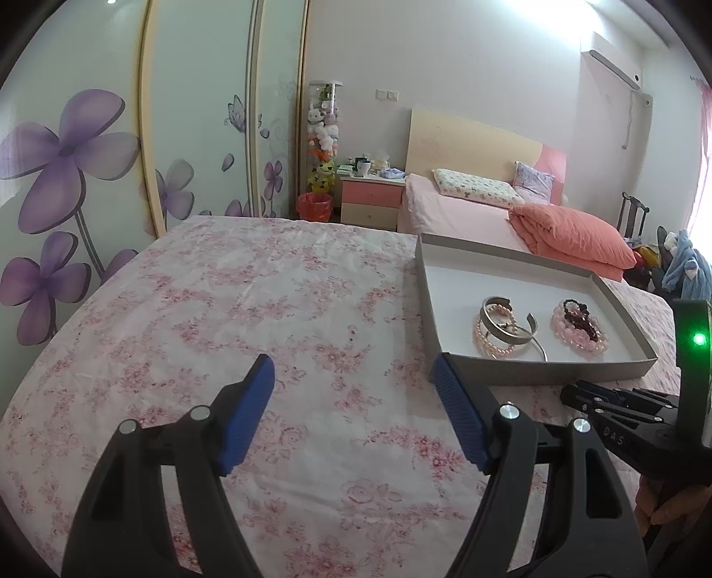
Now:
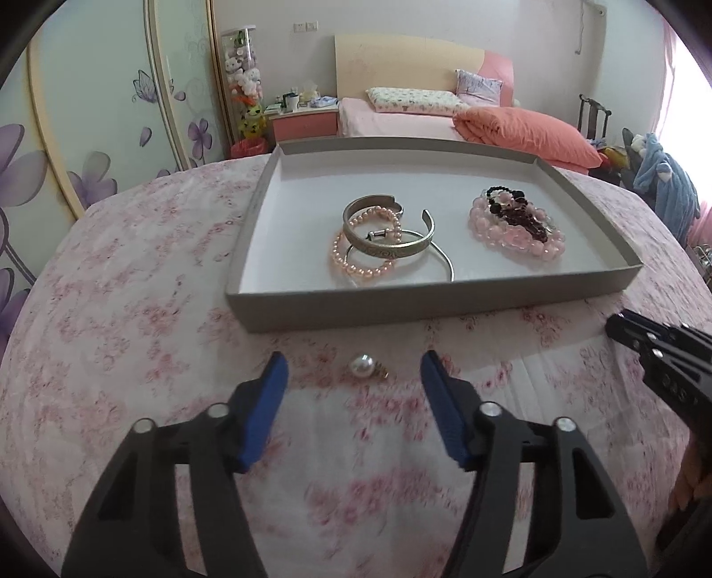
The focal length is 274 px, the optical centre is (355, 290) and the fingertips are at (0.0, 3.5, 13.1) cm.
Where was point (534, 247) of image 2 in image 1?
[590, 345]
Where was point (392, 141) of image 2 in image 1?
[497, 250]
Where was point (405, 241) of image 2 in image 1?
[520, 334]
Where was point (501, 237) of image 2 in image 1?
[571, 337]
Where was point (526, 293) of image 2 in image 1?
[584, 374]
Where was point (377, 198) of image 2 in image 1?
[499, 299]
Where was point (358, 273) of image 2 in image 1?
[497, 351]
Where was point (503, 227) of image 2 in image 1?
[572, 330]
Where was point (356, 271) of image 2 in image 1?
[496, 349]
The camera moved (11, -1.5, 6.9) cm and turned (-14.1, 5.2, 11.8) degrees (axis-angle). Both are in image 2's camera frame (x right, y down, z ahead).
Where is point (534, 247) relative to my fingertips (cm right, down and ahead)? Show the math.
Match in image 1: (590, 345)
Lens distortion: too large to triangulate
Depth ≈ 18.0 cm
Right of the camera ≈ 14.1 cm
Down from the camera ≈ -3.3 cm
From the fingertips = (right, down, depth) − fingertips = (14.1, -3.3, 18.0) − (0.0, 3.5, 13.1) = (14.1, -6.8, 4.9) cm
If I closed now, would that point be between the fingertips? no
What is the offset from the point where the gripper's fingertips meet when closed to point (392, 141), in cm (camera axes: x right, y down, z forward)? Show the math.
Match in image 1: (497, 250)
Lens distortion: too large to triangulate
Depth ≈ 26.6 cm
Right of the camera ≈ 4.1 cm
Down from the camera ≈ -16.2 cm
From the fingertips = (right, down, depth) − fingertips = (4.1, -16.2, 26.6) − (0.0, 3.5, 13.1) = (4.1, -19.7, 13.5) cm
If I closed now, would that point be between the fingertips? no
